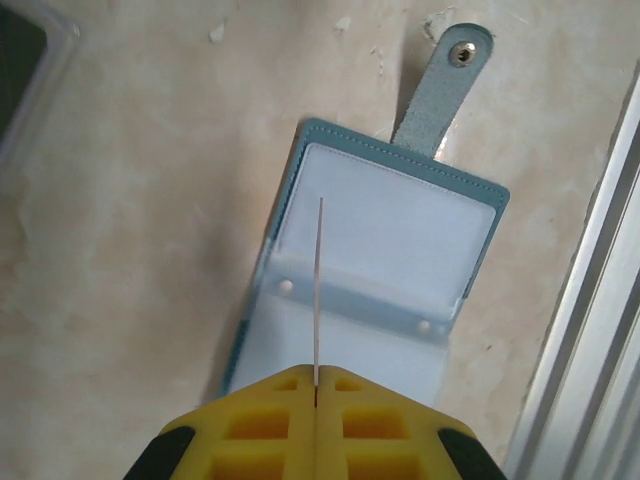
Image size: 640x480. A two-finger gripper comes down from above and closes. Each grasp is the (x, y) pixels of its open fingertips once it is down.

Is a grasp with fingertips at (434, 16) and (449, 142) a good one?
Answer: No

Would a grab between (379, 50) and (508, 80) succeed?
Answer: Yes

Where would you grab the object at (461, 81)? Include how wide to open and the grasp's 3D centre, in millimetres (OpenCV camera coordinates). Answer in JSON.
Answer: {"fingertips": [[392, 76], [483, 105]], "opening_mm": 44, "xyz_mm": [55, -67, 173]}

